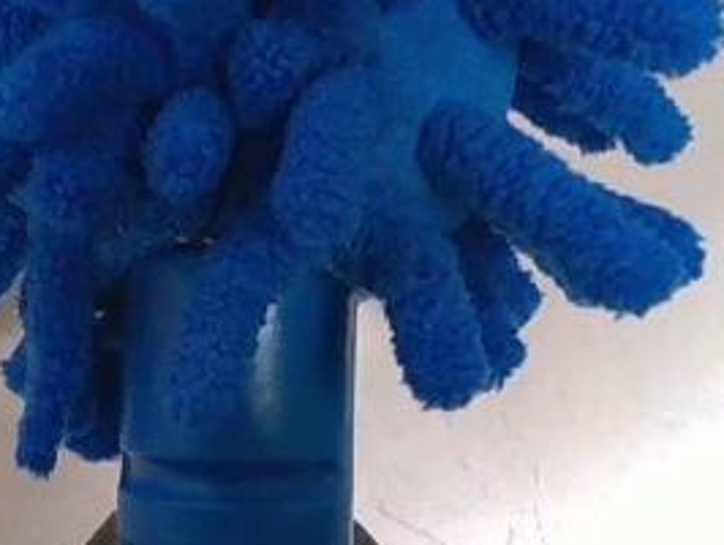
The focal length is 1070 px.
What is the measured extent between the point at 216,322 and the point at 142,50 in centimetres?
2.5

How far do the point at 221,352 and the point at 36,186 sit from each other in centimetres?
2.3

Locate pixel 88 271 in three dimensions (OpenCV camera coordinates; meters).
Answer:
(-0.027, 0.000, 0.105)

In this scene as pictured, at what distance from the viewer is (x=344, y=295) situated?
112mm

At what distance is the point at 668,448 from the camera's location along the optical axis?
28.5 centimetres

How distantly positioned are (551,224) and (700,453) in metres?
0.209

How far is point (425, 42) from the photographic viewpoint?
10.1 cm

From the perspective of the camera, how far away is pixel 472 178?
3.91 inches

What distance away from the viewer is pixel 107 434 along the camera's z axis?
11.2 centimetres

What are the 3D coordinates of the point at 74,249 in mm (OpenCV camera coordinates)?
(-28, -2, 104)

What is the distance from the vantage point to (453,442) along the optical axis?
0.938 feet

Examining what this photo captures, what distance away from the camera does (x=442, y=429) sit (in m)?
0.287

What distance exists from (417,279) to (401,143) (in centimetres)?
1.2

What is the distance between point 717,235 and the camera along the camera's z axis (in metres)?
0.296

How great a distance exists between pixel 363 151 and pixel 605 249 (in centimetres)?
2.2

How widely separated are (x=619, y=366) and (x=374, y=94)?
207mm

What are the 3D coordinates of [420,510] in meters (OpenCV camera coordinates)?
(0.016, 0.063, 0.282)

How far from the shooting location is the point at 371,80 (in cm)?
9.8
